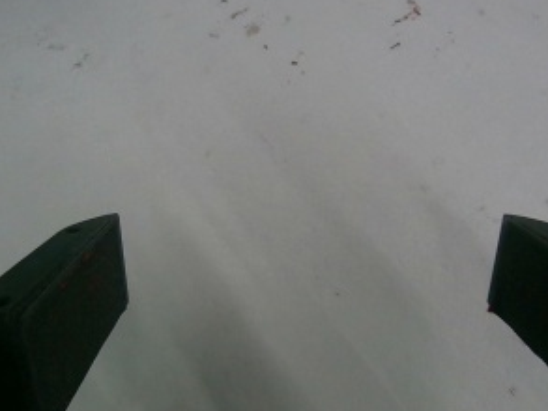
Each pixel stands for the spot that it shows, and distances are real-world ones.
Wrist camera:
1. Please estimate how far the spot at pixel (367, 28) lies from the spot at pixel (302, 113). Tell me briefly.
0.048 m
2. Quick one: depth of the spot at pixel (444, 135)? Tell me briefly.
It's 0.149 m away.
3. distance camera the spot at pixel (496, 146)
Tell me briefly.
Its depth is about 0.148 m.
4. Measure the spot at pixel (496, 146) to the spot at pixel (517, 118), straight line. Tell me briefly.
Approximately 0.016 m.
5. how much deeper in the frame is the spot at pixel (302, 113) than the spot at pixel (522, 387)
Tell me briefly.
Roughly 0.029 m.
